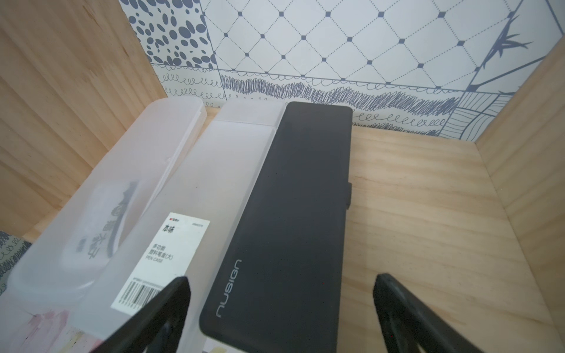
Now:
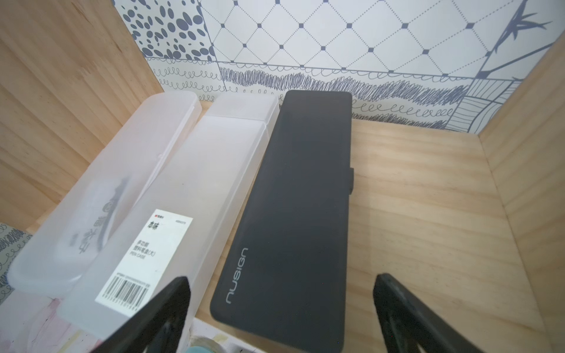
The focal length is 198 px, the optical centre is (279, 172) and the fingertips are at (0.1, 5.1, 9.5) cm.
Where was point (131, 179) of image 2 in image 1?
[140, 182]
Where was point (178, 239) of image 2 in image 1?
[196, 243]
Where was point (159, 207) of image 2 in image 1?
[173, 210]
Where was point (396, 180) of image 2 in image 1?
[403, 184]
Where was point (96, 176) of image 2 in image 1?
[101, 180]
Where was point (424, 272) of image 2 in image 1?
[437, 271]
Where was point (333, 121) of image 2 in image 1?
[333, 133]
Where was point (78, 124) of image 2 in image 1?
[82, 127]
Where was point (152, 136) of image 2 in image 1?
[159, 140]
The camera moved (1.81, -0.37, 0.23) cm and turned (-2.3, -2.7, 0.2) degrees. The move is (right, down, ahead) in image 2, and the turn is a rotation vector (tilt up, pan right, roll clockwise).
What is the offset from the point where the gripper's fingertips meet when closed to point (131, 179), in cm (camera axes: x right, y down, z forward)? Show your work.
Same point in image 1: (140, 182)
Lens distortion: small
With the camera's turn undone = (140, 182) rotated by (2.3, 2.7, -0.2) degrees = (154, 174)
Parallax in x = 154 - 131 = 23 px
Pixels from centre = 154 - 279 = -125 px
Depth = (focal length * move right - pixels from centre * move ahead) / parallax = (198 * 1.81 - (-125) * 0.23) / 23 = (358.38 - (-28.75)) / 23 = 387.13 / 23 = 16.8 cm
Right of the camera = (x - centre x) * depth / focal length = (131 - 279) * 16.8 / 198 = -12.6 cm
Down from the camera = (y - centre y) * depth / focal length = (179 - 172) * 16.8 / 198 = 0.6 cm
From the fingertips = (right, down, depth) - fingertips = (-12.6, 0.6, 16.8) - (0.1, 5.1, 9.5) = (-12.7, -4.5, 7.3) cm
Is that point where the fingertips would close? no
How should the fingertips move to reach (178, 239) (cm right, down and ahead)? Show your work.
Same point in image 1: (196, 243)
Lens distortion: small
With the camera's turn undone = (196, 243) rotated by (2.3, 2.7, -0.2) degrees = (208, 233)
Parallax in x = 208 - 178 = 30 px
Pixels from centre = 208 - 279 = -71 px
Depth = (focal length * move right - pixels from centre * move ahead) / parallax = (198 * 1.81 - (-71) * 0.23) / 30 = (358.38 - (-16.33)) / 30 = 374.71 / 30 = 12.5 cm
Right of the camera: about -6.4 cm
Down from the camera: about 4.0 cm
From the fingertips = (right, down, depth) - fingertips = (-6.4, 4.0, 12.5) - (0.1, 5.1, 9.5) = (-6.5, -1.1, 3.0) cm
Is that point where the fingertips would close? no
